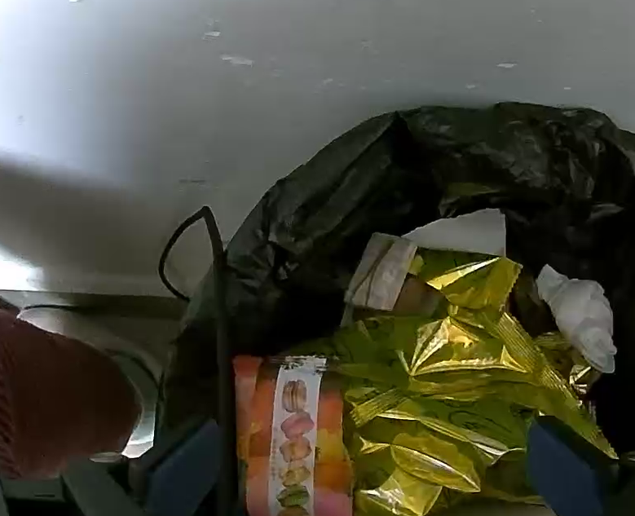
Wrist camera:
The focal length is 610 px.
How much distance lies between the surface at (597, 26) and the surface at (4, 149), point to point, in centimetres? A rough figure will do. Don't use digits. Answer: thirty-two centimetres
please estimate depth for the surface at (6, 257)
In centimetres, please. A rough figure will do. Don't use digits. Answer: fifty-one centimetres
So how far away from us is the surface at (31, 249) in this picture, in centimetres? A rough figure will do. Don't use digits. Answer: forty-nine centimetres
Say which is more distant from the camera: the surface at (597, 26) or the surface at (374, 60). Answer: the surface at (374, 60)
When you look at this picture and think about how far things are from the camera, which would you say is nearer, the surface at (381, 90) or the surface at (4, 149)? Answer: the surface at (381, 90)
